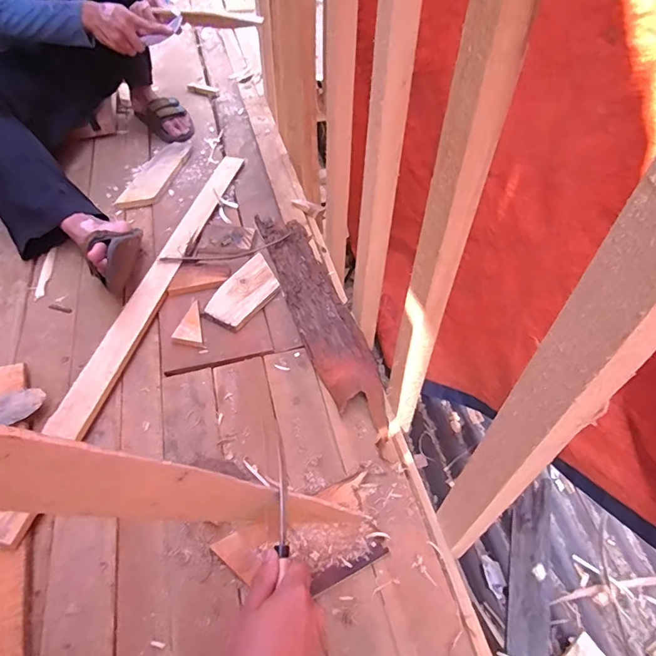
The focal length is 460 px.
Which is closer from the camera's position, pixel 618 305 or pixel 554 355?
pixel 618 305

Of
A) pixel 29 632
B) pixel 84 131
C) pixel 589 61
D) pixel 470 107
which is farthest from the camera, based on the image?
pixel 84 131

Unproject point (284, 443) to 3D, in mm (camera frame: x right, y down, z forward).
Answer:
(-67, 178, 713)

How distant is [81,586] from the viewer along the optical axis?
1.957 ft

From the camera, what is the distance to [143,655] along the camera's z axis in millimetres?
554

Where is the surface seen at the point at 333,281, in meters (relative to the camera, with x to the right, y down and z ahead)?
(0.012, -0.096, 0.950)

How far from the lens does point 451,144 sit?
1.358 feet

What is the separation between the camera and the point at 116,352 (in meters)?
0.781

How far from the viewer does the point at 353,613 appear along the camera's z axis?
1.899 feet

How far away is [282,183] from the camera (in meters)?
1.161

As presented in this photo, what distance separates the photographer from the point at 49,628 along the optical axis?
0.562m

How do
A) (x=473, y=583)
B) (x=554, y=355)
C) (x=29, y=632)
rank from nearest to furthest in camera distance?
(x=554, y=355) < (x=29, y=632) < (x=473, y=583)

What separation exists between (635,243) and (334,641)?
549 mm

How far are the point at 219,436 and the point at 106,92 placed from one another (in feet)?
3.420

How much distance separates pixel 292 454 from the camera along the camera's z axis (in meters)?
0.703

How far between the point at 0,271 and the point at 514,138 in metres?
1.070

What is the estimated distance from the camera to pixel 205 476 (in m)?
0.370

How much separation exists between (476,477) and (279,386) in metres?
0.376

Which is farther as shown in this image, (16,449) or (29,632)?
(29,632)

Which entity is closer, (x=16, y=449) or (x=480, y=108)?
(x=16, y=449)

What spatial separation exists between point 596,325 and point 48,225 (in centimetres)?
101.2

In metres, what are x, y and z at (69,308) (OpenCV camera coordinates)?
(-0.497, -0.037, 0.891)

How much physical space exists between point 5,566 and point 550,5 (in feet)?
3.705
